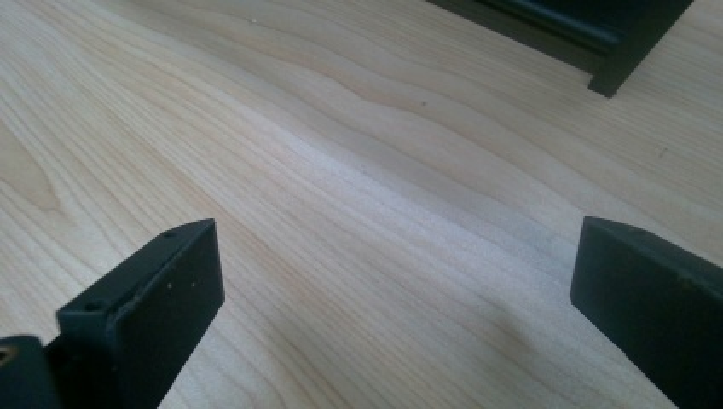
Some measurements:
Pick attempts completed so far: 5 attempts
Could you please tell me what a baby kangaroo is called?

A joey

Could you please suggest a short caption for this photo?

Open gripper above a wood-grain surface

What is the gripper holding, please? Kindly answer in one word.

Nothing

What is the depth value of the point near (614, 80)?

161 millimetres

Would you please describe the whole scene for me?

Two dark gripper fingers reach in from the lower left and lower right over a pale surface with a wood-grain pattern. Part of a black object with straight edges is visible at the top right. The area between the fingers is clear apart from a few tiny specks.

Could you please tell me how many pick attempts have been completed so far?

So far, 5 attempts have been completed.

